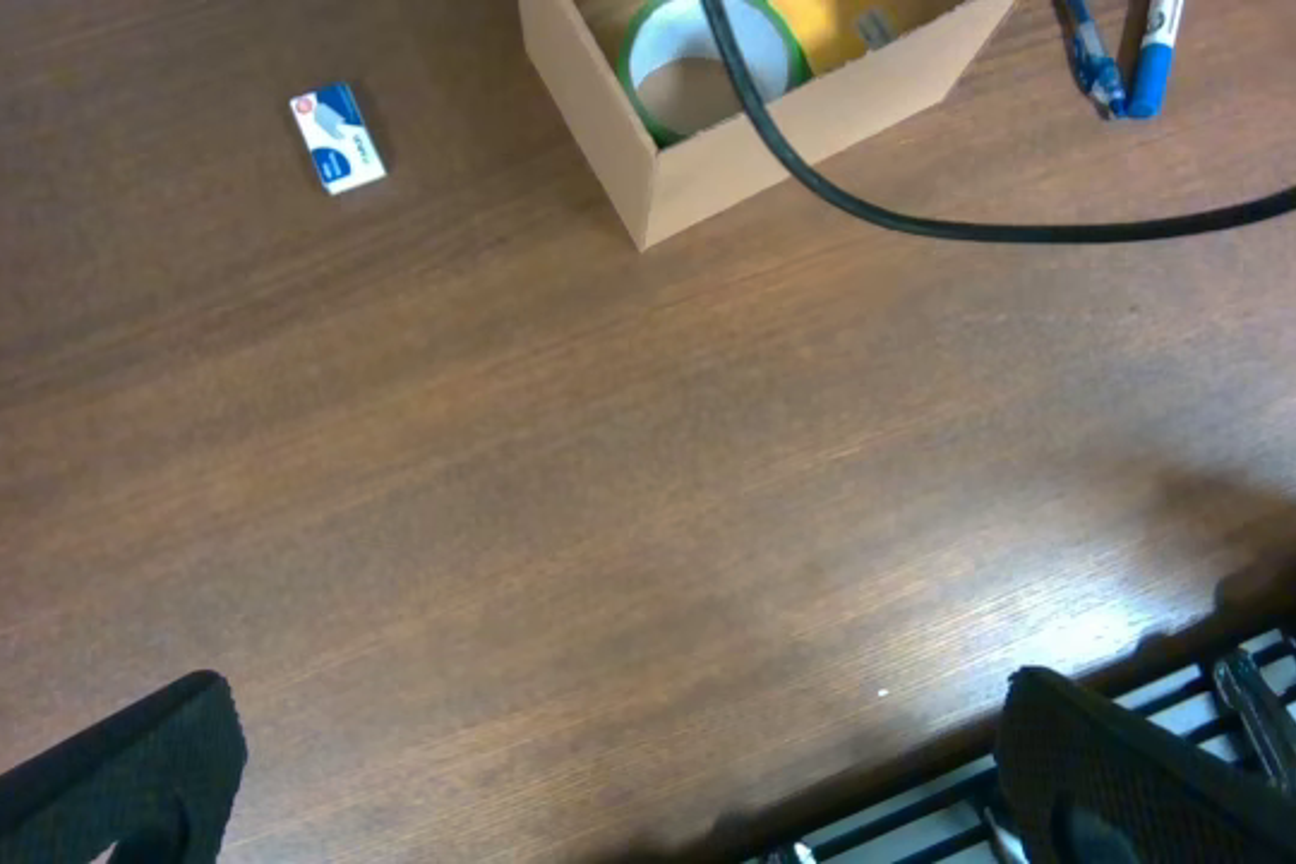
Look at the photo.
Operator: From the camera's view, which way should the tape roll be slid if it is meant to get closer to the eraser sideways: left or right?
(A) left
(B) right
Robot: (A)
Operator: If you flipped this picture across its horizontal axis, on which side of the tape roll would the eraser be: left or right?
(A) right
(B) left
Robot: (B)
